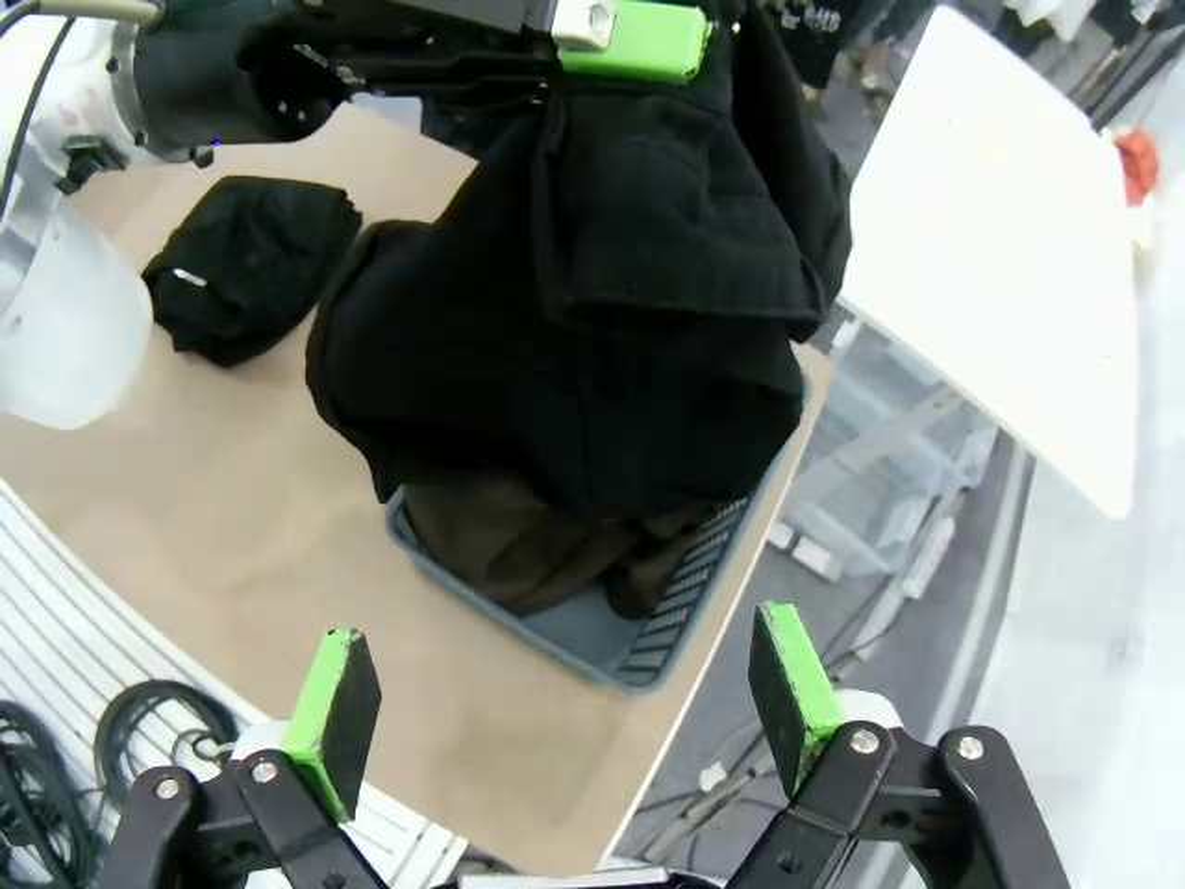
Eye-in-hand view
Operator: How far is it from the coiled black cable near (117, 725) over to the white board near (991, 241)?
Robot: 1.335 m.
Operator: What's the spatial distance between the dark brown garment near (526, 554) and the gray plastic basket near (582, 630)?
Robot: 0.104 m.
